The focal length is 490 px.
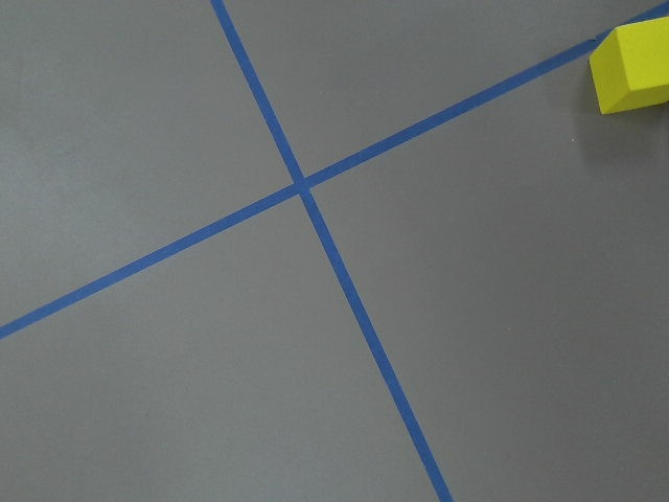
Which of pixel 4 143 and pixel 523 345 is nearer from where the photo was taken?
pixel 523 345

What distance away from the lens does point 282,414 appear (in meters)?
0.414

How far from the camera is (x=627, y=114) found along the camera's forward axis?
0.391 meters

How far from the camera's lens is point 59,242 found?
0.443m

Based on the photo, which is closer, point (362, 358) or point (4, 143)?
point (362, 358)

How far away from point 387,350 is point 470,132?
195 millimetres

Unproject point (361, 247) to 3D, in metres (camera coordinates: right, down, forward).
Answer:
(0.023, -0.005, 0.412)

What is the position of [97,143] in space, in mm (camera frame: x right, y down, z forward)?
(-216, -100, 443)

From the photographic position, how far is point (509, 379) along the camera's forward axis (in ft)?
1.291

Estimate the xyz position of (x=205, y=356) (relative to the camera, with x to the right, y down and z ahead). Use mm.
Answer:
(-113, 90, 423)

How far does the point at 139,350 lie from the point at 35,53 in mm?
296

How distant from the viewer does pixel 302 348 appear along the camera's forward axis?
0.414 m

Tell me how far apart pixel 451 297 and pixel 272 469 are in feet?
0.688

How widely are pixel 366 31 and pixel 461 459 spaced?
368 mm

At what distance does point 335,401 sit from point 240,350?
91 millimetres

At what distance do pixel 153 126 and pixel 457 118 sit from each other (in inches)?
10.55

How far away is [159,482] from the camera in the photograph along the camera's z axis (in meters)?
0.424

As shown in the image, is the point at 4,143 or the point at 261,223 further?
the point at 4,143

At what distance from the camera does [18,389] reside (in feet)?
1.451

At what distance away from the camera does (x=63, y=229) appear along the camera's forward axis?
443 mm

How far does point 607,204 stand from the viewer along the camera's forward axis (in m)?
0.390
